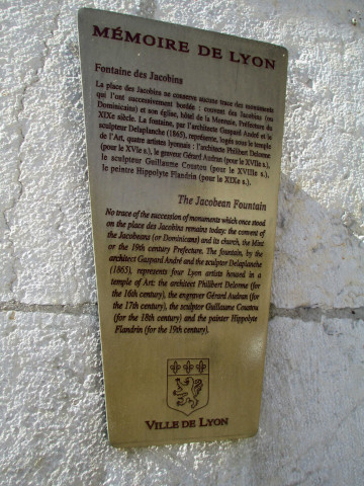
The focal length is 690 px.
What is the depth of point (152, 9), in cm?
73.1
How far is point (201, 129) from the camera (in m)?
0.696
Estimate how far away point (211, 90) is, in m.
0.703
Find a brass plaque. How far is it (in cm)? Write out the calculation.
Location: (182, 221)
Edge pixels: (176, 26), (188, 439)
Apparent size = √((188 − 176)² + (439 − 26)²) = 413 px
Actual size ≈ 41.0 cm
Distance = focal length × actual size ÷ apparent size = 690 × 41.0 ÷ 413 = 68.5 cm
